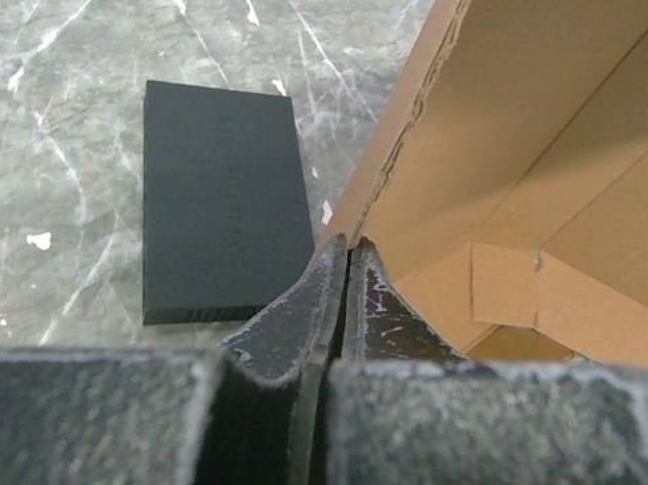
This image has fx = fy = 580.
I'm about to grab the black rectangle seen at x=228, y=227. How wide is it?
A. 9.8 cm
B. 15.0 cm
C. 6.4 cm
A
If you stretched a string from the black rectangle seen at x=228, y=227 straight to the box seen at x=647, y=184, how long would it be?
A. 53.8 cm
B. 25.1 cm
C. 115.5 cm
B
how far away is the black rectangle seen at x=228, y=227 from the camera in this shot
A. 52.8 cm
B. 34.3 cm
B
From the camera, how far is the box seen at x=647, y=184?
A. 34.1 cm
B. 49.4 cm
A
